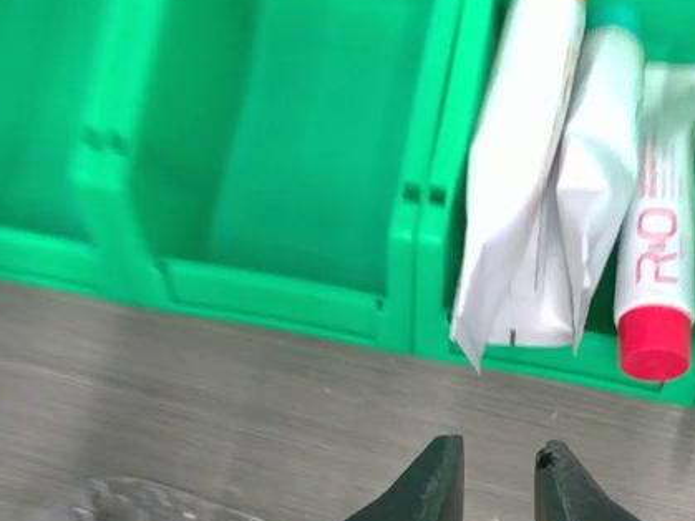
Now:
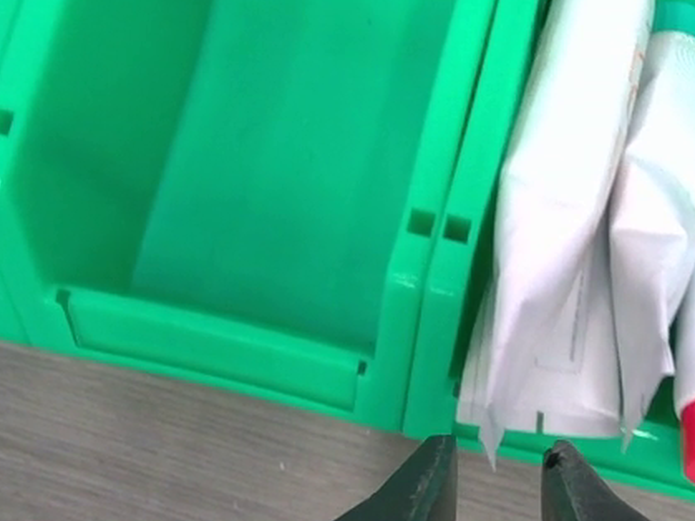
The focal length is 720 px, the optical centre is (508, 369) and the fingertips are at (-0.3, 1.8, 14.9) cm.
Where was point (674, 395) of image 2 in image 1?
[613, 310]
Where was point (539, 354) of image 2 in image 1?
[510, 286]
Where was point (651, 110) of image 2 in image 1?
[587, 94]
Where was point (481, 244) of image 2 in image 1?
[456, 207]
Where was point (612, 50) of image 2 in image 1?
[549, 53]
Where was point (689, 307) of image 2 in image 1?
[622, 243]
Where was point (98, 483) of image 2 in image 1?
[191, 410]
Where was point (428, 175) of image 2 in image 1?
[415, 156]
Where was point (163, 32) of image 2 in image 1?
[218, 62]
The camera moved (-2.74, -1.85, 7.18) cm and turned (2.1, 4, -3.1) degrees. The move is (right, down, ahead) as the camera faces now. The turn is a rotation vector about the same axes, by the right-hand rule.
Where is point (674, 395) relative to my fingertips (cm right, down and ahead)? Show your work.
Match in image 1: (613, 310)
Lens distortion: small
Corrected for the turn = (613, 310) rotated by (-2.1, -4, 3.1) degrees = (564, 341)
Parallax in x = 564 - 674 = -110 px
Pixels from centre = 564 - 508 = 56 px
Depth = (focal length * move right - pixels from centre * move ahead) / parallax = (720 * (-2.74) - 56 * 7.18) / (-110) = (-1972.8 - 402.08) / (-110) = -2374.88 / (-110) = 21.6 cm
Right of the camera = (x - centre x) * depth / focal length = (674 - 508) * 21.6 / 720 = 5.0 cm
Down from the camera = (y - centre y) * depth / focal length = (395 - 369) * 21.6 / 720 = 0.8 cm
From the fingertips = (right, down, depth) - fingertips = (5.0, 0.8, 21.6) - (-0.3, 1.8, 14.9) = (5.3, -1.0, 6.7) cm
Between the fingers? no
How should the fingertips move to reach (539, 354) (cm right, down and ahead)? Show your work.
Match in image 1: (510, 286)
Lens distortion: small
Corrected for the turn = (510, 286) rotated by (-2.1, -4, 3.1) degrees = (464, 311)
Parallax in x = 464 - 539 = -75 px
Pixels from centre = 464 - 508 = -44 px
Depth = (focal length * move right - pixels from centre * move ahead) / parallax = (720 * (-2.74) - (-44) * 7.18) / (-75) = (-1972.8 - (-315.92)) / (-75) = -1656.88 / (-75) = 22.1 cm
Right of the camera = (x - centre x) * depth / focal length = (539 - 508) * 22.1 / 720 = 1.0 cm
Down from the camera = (y - centre y) * depth / focal length = (354 - 369) * 22.1 / 720 = -0.5 cm
From the fingertips = (right, down, depth) - fingertips = (1.0, -0.5, 22.1) - (-0.3, 1.8, 14.9) = (1.3, -2.3, 7.2) cm
Between the fingers? no
